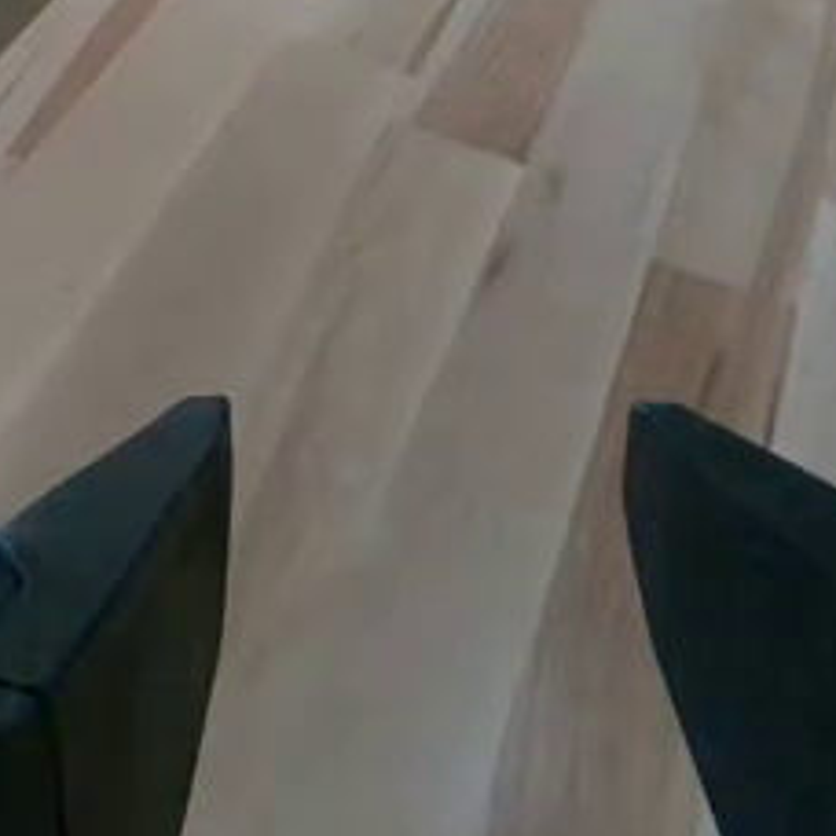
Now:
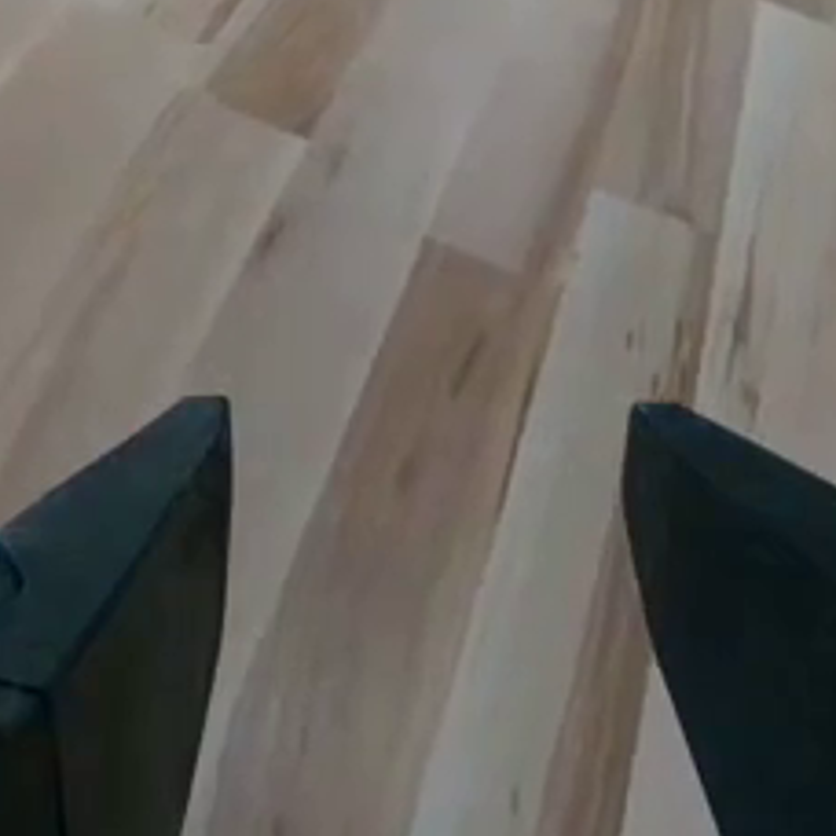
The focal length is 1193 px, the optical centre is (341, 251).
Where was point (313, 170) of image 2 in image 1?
[531, 196]
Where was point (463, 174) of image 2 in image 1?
[682, 191]
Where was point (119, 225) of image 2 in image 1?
[345, 260]
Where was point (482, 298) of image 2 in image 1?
[715, 319]
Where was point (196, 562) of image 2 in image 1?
on the gripper
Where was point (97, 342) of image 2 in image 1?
[334, 378]
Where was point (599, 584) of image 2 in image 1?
out of view
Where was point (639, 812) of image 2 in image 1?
out of view
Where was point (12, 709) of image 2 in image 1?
on the gripper
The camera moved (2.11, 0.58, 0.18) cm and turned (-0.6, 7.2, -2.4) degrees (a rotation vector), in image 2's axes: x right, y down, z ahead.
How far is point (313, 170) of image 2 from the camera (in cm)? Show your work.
In image 1: (531, 196)
Lens distortion: small
Without the rotation = (531, 196) rotated by (0.6, -7.2, 2.4) degrees = (382, 189)
Disparity in x = 382 - 313 = 69 px
Pixels from centre = 382 - 341 = 41 px
Depth = (focal length · move right - pixels from centre · move ahead) / disparity = (1193 · 2.11 - 41 · 0.18) / 69 = (2517.23 - 7.38) / 69 = 2509.85 / 69 = 36.4 cm
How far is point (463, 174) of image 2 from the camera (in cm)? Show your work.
In image 1: (682, 191)
Lens distortion: small
Without the rotation = (682, 191) rotated by (0.6, -7.2, 2.4) degrees = (527, 191)
Disparity in x = 527 - 463 = 64 px
Pixels from centre = 527 - 341 = 186 px
Depth = (focal length · move right - pixels from centre · move ahead) / disparity = (1193 · 2.11 - 186 · 0.18) / 64 = (2517.23 - 33.48) / 64 = 2483.75 / 64 = 38.8 cm
